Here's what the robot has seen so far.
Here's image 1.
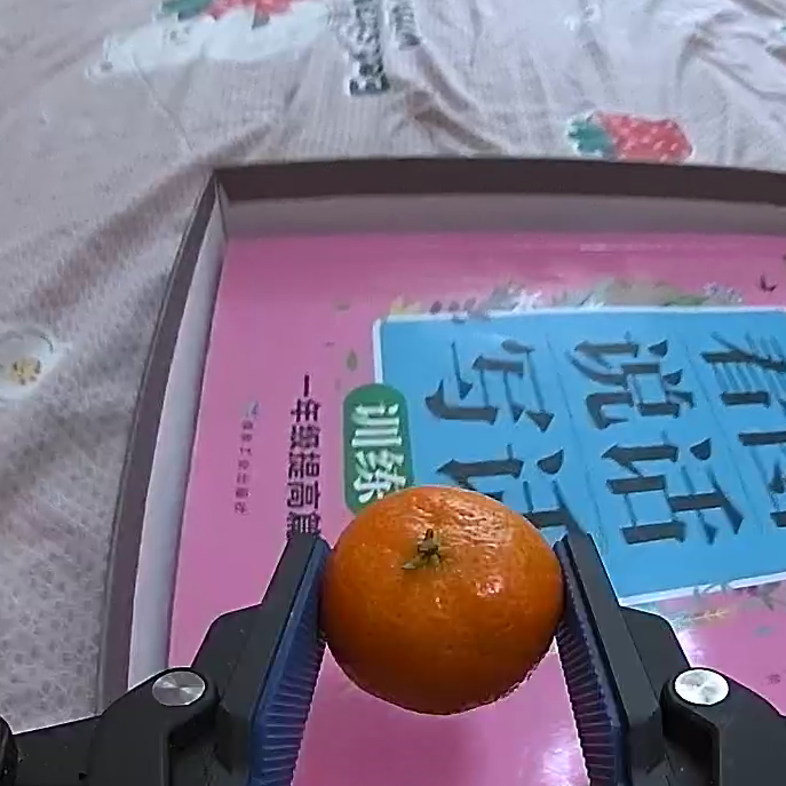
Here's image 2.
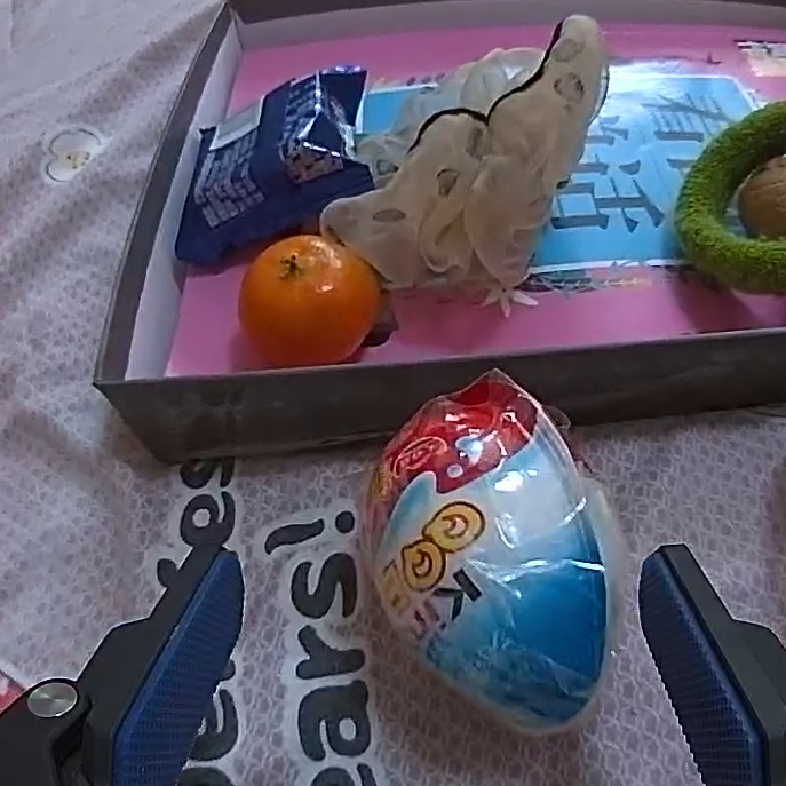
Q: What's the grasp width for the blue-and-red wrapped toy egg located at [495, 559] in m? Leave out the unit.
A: 0.044
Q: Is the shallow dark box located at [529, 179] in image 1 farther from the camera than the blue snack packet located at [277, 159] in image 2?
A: Yes.
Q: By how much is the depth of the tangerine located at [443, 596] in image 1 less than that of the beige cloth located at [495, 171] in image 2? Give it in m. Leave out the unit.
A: 0.091
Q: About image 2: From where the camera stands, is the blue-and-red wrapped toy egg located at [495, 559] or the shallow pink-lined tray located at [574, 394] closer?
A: blue-and-red wrapped toy egg
